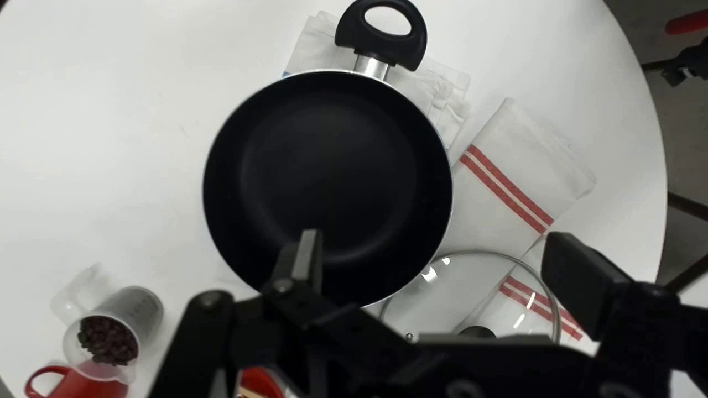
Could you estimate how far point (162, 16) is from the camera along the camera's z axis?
0.461 metres

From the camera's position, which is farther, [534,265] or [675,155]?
[675,155]

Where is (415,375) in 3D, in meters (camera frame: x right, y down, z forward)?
(0.011, 0.033, 0.078)

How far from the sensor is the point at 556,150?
499mm

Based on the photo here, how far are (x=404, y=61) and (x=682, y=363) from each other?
12.48 inches

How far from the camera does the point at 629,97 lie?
49.5 cm

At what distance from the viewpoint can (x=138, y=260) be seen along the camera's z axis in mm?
517

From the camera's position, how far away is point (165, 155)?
0.491 m

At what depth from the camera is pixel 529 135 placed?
49.0cm

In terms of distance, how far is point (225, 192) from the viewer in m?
0.441

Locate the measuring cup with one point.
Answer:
(139,306)

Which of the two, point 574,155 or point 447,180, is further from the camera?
point 574,155

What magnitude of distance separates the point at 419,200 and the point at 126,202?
0.359 meters

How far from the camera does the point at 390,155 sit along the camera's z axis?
18.96 inches

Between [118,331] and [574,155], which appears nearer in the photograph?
[118,331]

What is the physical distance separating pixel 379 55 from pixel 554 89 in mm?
246

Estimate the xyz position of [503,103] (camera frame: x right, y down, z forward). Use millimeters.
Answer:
(178, -116, 486)

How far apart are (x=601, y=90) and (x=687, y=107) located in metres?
1.174
